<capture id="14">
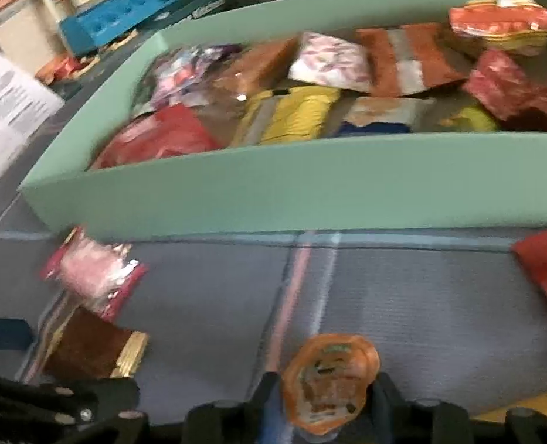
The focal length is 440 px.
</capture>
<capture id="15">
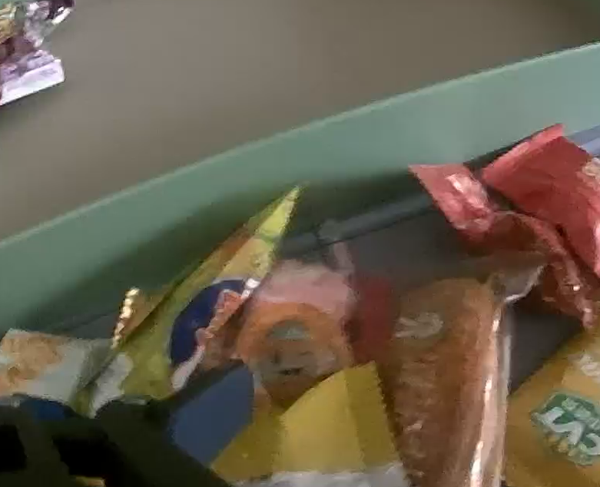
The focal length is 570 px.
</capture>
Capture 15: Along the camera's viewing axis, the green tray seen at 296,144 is 7.6 inches out.
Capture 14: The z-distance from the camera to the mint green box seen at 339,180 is 7.8 inches.
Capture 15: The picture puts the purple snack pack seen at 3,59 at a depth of 11.2 inches.
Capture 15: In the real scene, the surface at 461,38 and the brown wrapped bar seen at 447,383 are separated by 8.0 inches, point to point.
